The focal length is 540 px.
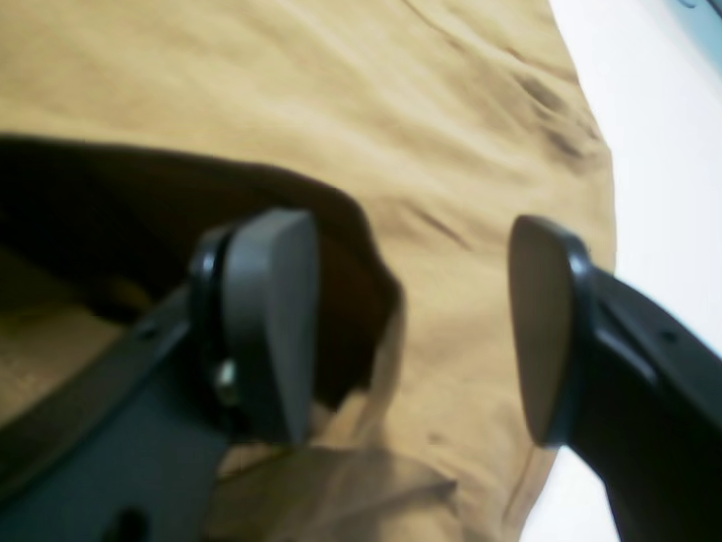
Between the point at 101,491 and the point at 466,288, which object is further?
the point at 466,288

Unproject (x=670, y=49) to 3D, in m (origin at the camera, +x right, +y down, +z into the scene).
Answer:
(0.228, -0.163, 0.387)

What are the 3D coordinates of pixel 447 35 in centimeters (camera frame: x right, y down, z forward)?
(4.0, -10.8, 25.0)

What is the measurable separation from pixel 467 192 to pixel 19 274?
0.160 m

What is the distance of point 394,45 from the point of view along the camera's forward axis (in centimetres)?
23.2

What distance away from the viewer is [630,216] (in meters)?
0.282

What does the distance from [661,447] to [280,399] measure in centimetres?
5.6

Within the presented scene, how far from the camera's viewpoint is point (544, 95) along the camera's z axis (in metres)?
0.264

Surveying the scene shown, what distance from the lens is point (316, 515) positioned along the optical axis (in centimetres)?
14.4

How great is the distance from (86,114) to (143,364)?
111 mm

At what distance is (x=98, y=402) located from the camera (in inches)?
2.71

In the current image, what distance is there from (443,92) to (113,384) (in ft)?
0.660

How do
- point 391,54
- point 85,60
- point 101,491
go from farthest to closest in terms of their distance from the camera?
point 391,54 → point 85,60 → point 101,491

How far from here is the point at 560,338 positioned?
0.284 ft

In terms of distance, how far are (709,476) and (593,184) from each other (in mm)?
236

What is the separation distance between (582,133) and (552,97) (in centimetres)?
2.5

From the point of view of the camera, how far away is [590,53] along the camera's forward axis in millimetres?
319

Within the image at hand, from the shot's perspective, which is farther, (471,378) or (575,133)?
(575,133)

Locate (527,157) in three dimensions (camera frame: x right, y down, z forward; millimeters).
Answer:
(79, -53, 253)

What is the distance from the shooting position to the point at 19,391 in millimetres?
113

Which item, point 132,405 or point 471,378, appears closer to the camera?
point 132,405

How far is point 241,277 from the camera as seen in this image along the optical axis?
8.2 cm

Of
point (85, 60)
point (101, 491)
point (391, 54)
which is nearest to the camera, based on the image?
point (101, 491)
